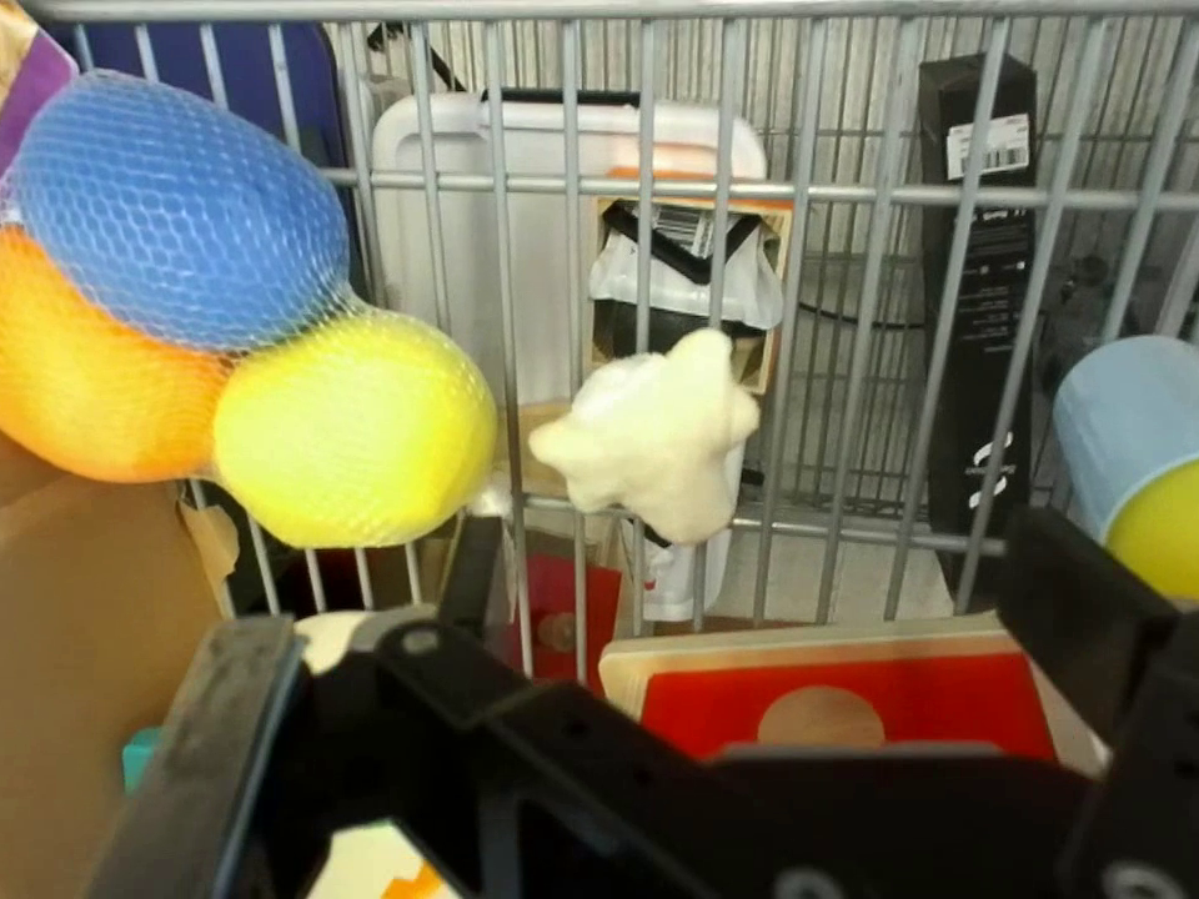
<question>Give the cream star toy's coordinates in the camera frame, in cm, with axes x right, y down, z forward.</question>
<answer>(1.6, -0.5, 24.2)</answer>
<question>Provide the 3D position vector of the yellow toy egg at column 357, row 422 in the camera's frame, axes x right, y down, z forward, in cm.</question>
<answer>(-6.1, -0.7, 23.9)</answer>
